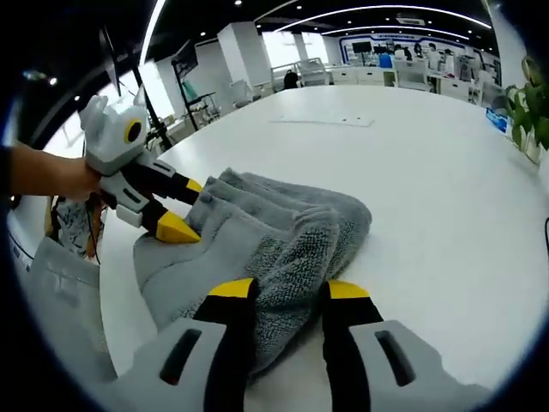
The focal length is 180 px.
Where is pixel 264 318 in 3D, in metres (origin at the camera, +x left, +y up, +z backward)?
(0.011, -0.067, -0.087)

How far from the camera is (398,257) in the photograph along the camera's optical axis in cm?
12.2

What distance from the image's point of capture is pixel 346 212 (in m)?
0.129

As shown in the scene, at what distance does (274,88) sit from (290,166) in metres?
2.985

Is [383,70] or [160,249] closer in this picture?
[160,249]

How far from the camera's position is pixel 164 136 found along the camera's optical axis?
800 millimetres

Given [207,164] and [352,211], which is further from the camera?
[207,164]

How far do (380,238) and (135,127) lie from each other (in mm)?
268

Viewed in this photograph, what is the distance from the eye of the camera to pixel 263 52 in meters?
3.555

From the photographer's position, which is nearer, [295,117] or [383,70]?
[295,117]

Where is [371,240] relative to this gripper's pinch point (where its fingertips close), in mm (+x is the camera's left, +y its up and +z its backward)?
(-64, 21, -14)

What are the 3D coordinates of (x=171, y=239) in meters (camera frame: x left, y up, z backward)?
(0.114, -0.039, -0.155)

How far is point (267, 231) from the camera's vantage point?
131 millimetres

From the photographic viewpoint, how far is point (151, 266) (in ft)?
0.414

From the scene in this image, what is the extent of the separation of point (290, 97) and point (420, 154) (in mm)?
708

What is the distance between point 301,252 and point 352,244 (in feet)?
0.147

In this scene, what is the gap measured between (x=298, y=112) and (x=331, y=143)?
10.25 inches

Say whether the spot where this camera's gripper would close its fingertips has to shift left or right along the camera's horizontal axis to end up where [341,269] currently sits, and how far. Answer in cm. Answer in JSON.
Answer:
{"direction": "right", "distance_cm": 3.4}

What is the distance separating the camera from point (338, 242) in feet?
0.381

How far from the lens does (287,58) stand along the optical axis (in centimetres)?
454.9

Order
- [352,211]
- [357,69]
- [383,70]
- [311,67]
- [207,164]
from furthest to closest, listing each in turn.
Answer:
[311,67]
[357,69]
[383,70]
[207,164]
[352,211]

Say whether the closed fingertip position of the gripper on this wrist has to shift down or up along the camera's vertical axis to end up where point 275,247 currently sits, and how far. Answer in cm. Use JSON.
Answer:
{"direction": "up", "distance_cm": 2.4}

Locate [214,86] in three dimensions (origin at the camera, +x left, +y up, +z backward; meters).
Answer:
(1.884, 3.093, -3.943)

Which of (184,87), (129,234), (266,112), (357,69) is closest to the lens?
(129,234)

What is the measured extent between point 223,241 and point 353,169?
0.580ft

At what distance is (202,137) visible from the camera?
0.593 metres

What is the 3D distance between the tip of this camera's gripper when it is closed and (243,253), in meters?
0.044
